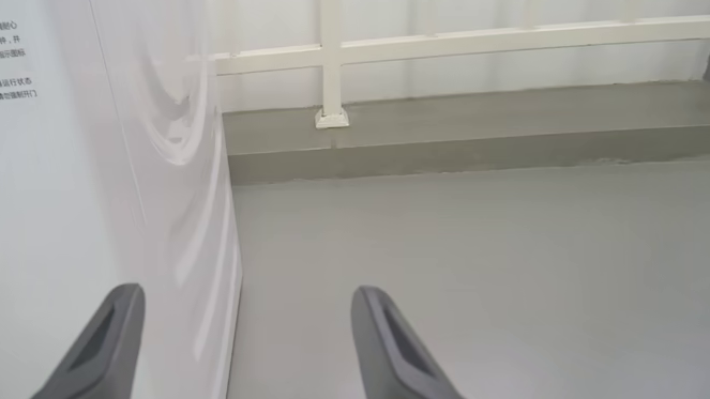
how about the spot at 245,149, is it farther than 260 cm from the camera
no
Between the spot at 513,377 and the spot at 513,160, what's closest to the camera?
spot at 513,377
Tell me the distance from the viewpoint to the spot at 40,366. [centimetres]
33.6
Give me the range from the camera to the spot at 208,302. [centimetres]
55.3
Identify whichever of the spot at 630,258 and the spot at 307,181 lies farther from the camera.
spot at 307,181
